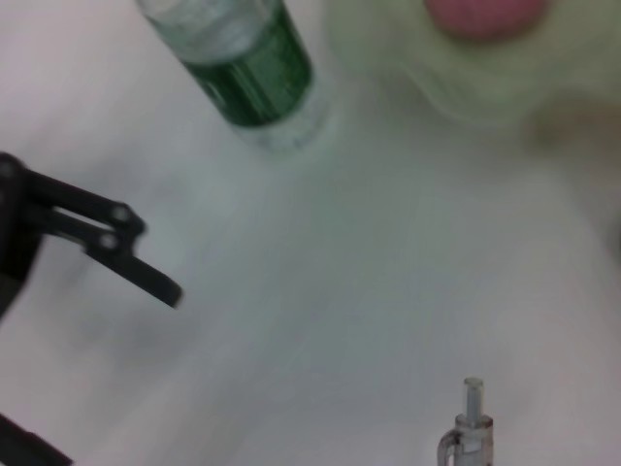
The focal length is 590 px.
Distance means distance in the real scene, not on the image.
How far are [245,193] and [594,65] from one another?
19.8 centimetres

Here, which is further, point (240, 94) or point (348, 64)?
point (348, 64)

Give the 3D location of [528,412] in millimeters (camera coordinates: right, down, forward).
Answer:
(91, 76, 254)

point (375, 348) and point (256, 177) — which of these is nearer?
point (375, 348)

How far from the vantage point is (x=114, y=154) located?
387 millimetres

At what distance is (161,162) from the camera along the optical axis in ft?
1.224

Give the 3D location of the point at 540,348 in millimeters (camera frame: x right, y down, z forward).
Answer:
(100, 51, 263)

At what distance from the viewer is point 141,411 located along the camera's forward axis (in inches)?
12.13

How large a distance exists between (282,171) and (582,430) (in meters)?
0.201

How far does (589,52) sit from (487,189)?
0.088m

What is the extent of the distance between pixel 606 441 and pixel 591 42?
0.196 metres

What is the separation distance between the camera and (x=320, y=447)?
0.273m

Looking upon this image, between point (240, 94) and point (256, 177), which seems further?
point (256, 177)

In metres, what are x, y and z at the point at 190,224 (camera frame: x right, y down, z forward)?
(-0.074, -0.006, 0.347)

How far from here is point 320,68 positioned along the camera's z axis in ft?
1.197

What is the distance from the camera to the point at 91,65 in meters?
0.428

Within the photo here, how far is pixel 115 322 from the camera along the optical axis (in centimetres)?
33.5

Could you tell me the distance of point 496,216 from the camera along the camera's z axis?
294mm

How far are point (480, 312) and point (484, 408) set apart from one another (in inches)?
1.72

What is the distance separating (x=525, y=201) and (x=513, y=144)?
0.034 meters

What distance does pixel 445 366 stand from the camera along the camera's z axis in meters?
0.272
